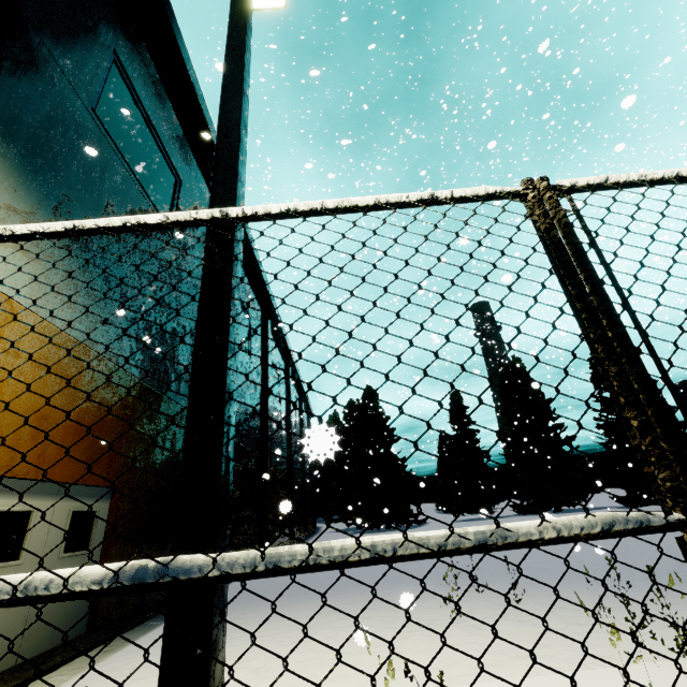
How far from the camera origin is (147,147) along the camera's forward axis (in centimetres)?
1040

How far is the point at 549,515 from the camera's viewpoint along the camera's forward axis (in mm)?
4684

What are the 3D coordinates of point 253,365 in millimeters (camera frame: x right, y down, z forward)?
(-5451, 1338, 20891)

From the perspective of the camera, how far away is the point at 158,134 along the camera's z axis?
35.8ft

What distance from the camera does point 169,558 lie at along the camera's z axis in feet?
3.75

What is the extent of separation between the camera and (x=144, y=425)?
8.66 m

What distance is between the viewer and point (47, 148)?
6.36 meters

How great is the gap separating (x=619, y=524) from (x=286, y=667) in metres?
1.14

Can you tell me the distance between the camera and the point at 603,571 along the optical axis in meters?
7.30

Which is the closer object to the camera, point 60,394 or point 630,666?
point 630,666

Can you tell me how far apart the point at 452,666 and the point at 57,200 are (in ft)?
31.1

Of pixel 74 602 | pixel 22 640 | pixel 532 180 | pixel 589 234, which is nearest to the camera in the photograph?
pixel 589 234

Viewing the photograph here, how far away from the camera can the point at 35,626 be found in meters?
5.41

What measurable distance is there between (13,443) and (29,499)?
3.43ft

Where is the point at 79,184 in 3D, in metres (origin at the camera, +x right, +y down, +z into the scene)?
(-5.47, -3.31, 7.12)

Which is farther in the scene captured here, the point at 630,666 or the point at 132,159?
the point at 132,159

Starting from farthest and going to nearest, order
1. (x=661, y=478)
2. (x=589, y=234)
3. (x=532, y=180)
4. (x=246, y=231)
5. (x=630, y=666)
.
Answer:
(x=246, y=231), (x=630, y=666), (x=532, y=180), (x=589, y=234), (x=661, y=478)

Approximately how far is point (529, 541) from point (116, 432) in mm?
8632

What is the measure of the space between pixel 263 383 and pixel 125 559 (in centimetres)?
1490

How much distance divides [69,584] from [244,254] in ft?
64.5

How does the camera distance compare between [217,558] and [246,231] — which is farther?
[246,231]

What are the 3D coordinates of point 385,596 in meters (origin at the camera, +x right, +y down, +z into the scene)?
(0.88, 5.28, 7.17)

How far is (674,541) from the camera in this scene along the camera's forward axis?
986cm
